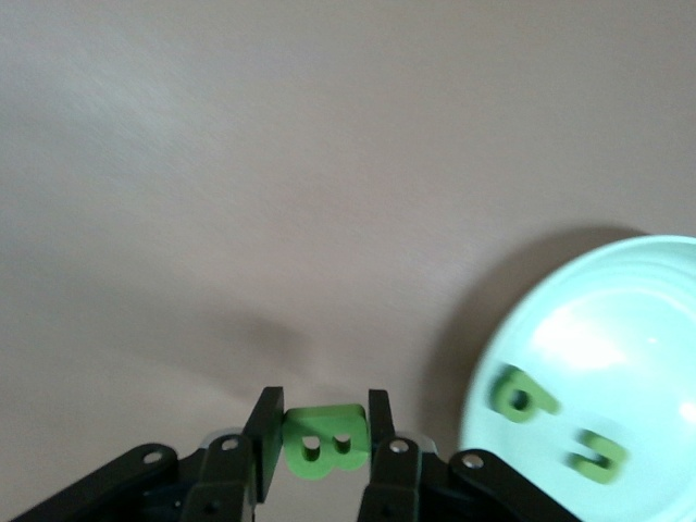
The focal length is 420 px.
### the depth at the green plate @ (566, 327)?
22.3 cm.

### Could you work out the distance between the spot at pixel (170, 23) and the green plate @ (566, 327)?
24.4 cm.

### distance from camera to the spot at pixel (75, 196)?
18.8 cm.

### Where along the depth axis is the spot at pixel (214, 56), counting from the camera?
19.1 cm.

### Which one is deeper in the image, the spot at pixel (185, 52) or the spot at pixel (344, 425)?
The spot at pixel (185, 52).

